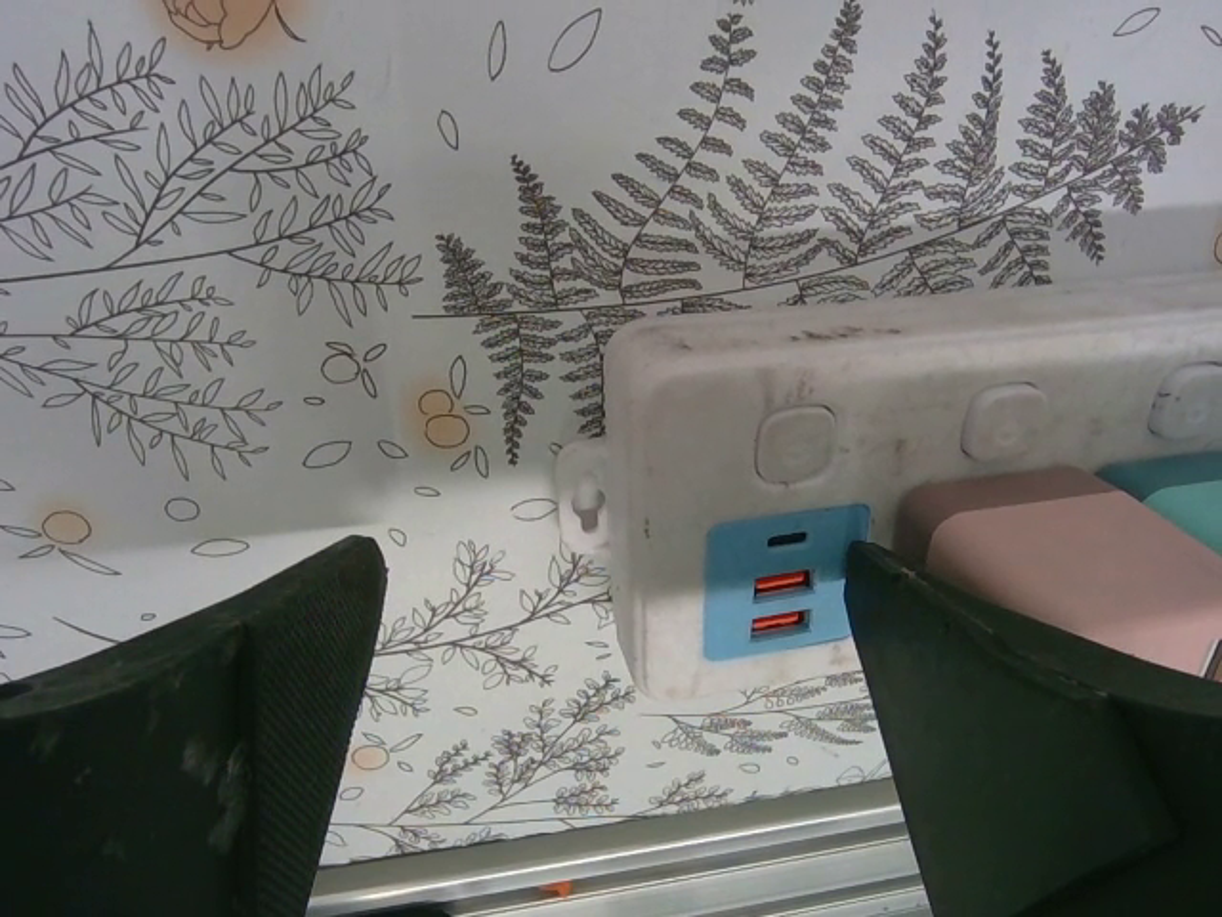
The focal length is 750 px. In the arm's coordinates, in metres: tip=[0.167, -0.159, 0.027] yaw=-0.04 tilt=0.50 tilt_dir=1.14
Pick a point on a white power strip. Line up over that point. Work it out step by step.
White power strip: at (745, 415)
Going straight down, the gripper lands at: (609, 554)
Gap right in the picture ≈ 0.023 m
Gap up in the picture ≈ 0.031 m
Picture right, in the arm's axes = (cos(yaw), sin(yaw)) = (cos(-0.04), sin(-0.04)) = (0.999, -0.040)
Picture up, in the arm's axes = (-sin(yaw), cos(yaw)) = (0.040, 0.999)
Move = gap right × picture right + gap up × picture up = 0.023 × (0.999, -0.040) + 0.031 × (0.040, 0.999) = (0.024, 0.030) m
New position = tip + move = (0.167, -0.159) + (0.024, 0.030) = (0.191, -0.129) m
Distance to move = √(0.024² + 0.030²) = 0.038 m
Lined up before moving (within 0.02 m)? 0.038 ≥ 0.02, so no
